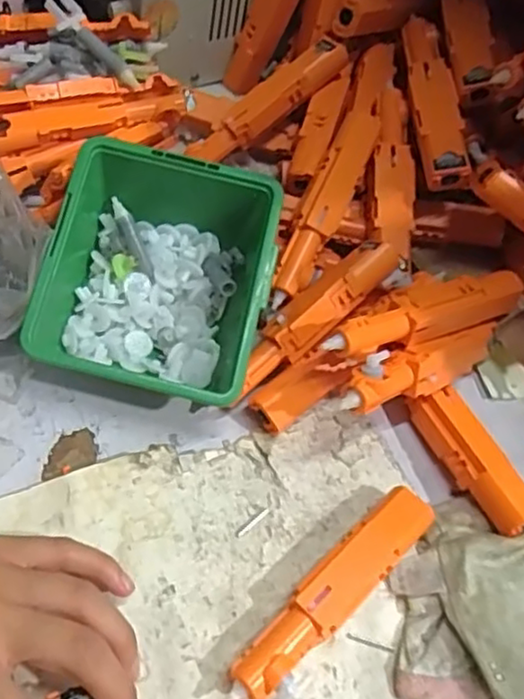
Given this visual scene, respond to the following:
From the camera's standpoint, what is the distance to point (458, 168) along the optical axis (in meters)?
0.381

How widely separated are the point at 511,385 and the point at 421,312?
0.093m

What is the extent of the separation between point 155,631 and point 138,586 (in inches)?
0.79

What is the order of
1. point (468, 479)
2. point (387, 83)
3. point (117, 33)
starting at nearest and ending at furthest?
1. point (468, 479)
2. point (117, 33)
3. point (387, 83)

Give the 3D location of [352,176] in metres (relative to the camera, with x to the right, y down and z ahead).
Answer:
(0.048, -0.097, 0.387)

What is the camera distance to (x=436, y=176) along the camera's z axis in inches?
15.15

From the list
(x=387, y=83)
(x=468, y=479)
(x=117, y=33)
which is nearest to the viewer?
(x=468, y=479)

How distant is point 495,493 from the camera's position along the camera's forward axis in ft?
1.122

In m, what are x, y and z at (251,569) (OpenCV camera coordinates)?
(-0.007, 0.102, 0.320)

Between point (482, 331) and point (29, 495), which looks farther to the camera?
point (482, 331)

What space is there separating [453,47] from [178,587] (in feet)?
1.094

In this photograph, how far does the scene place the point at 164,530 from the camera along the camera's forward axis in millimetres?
317

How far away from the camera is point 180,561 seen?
312 mm

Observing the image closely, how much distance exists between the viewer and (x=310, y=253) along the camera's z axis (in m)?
0.377

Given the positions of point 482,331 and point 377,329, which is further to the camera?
point 482,331

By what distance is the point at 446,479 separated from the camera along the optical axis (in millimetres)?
368

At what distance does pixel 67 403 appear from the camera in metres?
0.337

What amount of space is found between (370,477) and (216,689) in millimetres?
128

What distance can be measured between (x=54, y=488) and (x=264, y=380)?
12.0 centimetres

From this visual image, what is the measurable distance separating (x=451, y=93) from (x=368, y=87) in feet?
0.173

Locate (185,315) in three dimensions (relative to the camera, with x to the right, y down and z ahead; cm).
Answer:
(-4.3, -1.9, 35.7)

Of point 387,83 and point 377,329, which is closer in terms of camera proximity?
point 377,329

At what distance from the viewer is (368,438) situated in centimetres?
36.9
